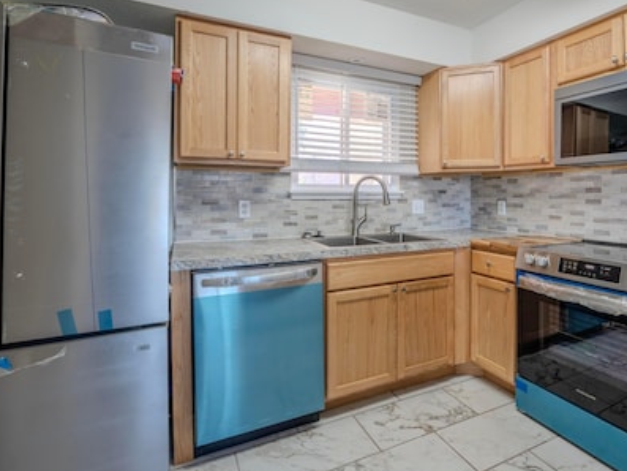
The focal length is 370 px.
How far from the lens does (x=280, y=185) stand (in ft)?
8.23

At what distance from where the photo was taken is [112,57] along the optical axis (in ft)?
4.39

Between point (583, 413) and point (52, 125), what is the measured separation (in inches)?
97.7

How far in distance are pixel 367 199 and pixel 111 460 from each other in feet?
6.54

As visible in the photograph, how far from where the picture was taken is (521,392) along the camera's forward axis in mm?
2012

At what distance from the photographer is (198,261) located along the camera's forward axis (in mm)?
1736

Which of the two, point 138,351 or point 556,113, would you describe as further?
point 556,113

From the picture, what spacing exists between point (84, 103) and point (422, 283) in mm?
1872

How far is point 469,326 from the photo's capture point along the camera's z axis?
2.38 metres

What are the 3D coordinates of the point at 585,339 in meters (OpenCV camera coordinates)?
(1.30, 0.48, 1.65)

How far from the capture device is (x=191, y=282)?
177 cm

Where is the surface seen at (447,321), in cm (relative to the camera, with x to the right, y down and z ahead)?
(89, 54, 234)

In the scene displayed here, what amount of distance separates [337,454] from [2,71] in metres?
1.99

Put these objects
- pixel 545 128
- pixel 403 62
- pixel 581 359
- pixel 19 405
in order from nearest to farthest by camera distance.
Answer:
pixel 19 405, pixel 581 359, pixel 545 128, pixel 403 62

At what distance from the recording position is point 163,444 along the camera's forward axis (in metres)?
1.55

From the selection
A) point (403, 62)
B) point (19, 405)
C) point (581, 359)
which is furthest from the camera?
point (403, 62)

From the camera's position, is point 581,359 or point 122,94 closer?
point 122,94

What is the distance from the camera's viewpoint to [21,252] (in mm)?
1300

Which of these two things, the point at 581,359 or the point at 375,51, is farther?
the point at 375,51

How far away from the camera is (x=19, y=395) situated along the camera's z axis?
134 cm

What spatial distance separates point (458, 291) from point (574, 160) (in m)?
1.04

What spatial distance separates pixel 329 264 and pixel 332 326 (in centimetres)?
34

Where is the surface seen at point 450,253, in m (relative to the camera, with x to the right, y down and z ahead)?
(0.91, 0.11, 2.30)
